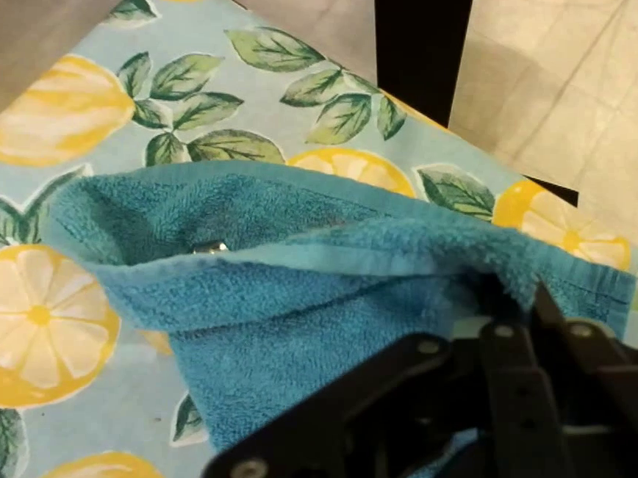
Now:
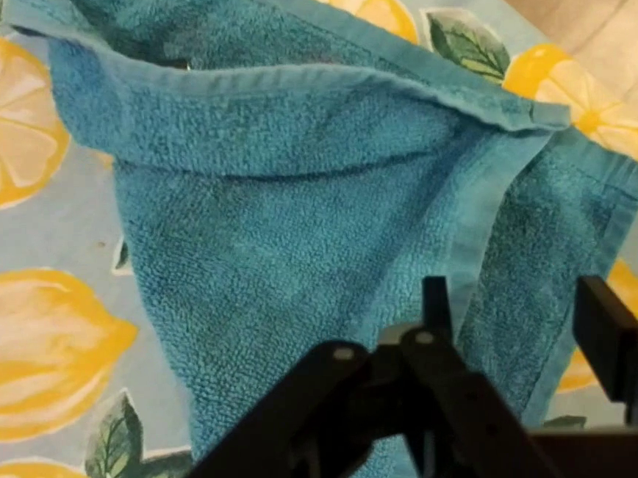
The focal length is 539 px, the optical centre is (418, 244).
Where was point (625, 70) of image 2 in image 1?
[573, 154]
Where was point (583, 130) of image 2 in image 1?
[568, 249]
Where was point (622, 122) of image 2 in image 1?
[598, 237]
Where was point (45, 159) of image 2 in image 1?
[98, 348]
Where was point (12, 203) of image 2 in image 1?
[71, 394]
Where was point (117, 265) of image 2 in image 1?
[175, 437]
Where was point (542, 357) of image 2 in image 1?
hidden
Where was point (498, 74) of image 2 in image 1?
[487, 212]
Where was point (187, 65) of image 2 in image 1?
[221, 244]
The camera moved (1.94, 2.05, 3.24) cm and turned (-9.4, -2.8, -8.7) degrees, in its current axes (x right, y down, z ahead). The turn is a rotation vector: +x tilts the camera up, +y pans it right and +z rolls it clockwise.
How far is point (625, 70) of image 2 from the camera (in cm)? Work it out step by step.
Match in image 1: (573, 154)
Lens distortion: small
Corrected for the turn = (573, 154) rotated by (9.4, 2.8, 8.7) degrees = (628, 86)
Parallax in y = 86 - 70 = 16 px
Pixels from centre = 86 - 244 = -158 px
Depth = (focal length × move down - pixels from centre × move ahead) / parallax = (539 × 2.05 - (-158) × 3.24) / 16 = (1104.95 - (-511.92)) / 16 = 1616.87 / 16 = 101.1 cm
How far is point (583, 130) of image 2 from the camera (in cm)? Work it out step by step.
Match in image 1: (568, 249)
Lens distortion: small
Corrected for the turn = (568, 249) rotated by (9.4, 2.8, 8.7) degrees = (602, 185)
Parallax in y = 185 - 130 = 55 px
Pixels from centre = 185 - 244 = -59 px
Depth = (focal length × move down - pixels from centre × move ahead) / parallax = (539 × 2.05 - (-59) × 3.24) / 55 = (1104.95 - (-191.16)) / 55 = 1296.11 / 55 = 23.6 cm
